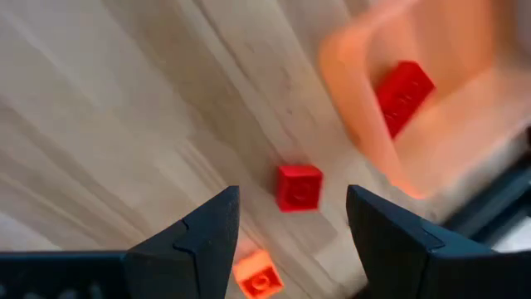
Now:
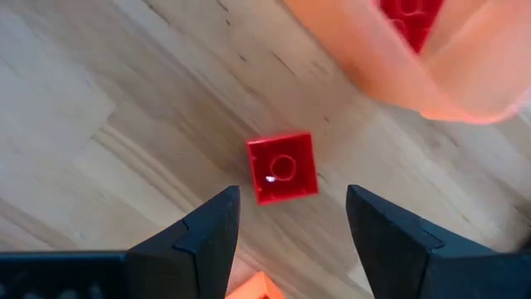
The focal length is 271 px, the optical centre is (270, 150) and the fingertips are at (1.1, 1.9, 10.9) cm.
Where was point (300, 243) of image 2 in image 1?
[294, 238]
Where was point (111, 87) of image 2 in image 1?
[196, 116]
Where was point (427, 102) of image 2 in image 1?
[393, 172]
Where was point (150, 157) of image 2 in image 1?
[210, 166]
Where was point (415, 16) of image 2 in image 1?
[398, 116]
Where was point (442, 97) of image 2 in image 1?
[401, 171]
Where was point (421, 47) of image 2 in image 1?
[395, 135]
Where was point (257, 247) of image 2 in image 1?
[264, 234]
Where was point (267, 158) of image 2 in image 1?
[295, 185]
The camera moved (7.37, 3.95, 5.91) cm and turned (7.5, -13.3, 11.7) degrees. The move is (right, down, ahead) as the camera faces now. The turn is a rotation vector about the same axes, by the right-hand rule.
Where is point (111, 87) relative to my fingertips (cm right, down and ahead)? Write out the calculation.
In image 1: (196, 116)
Lens distortion: small
Without the rotation = (196, 116) rotated by (-7.5, 13.3, -11.7) degrees = (259, 161)
Disparity in x = 259 - 111 = 148 px
Pixels from centre = 259 - 270 = -11 px
Depth = (focal length * move right - pixels from centre * move ahead) / disparity = (271 * 7.37 - (-11) * 5.91) / 148 = (1997.27 - (-65.01)) / 148 = 2062.28 / 148 = 13.9 cm
Right of the camera ~ -8.3 cm
Down from the camera ~ -3.3 cm
Offset = (right, down, depth) - fingertips = (-8.3, -3.3, 13.9) - (1.1, 1.9, 10.9) = (-9.4, -5.2, 3.0) cm
If I closed now, would that point be between the fingertips? no
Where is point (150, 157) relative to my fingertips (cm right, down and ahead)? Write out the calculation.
In image 1: (210, 166)
Lens distortion: small
Without the rotation = (210, 166) rotated by (-7.5, 13.3, -11.7) degrees = (281, 207)
Disparity in x = 281 - 150 = 131 px
Pixels from centre = 281 - 270 = 11 px
Depth = (focal length * move right - pixels from centre * move ahead) / disparity = (271 * 7.37 - 11 * 5.91) / 131 = (1997.27 - 65.01) / 131 = 1932.26 / 131 = 14.8 cm
Right of the camera = (x - centre x) * depth / focal length = (150 - 270) * 14.8 / 271 = -6.6 cm
Down from the camera = (y - centre y) * depth / focal length = (157 - 150) * 14.8 / 271 = 0.4 cm
Offset = (right, down, depth) - fingertips = (-6.6, 0.4, 14.8) - (1.1, 1.9, 10.9) = (-7.7, -1.5, 3.9) cm
If I closed now, would that point be between the fingertips? no
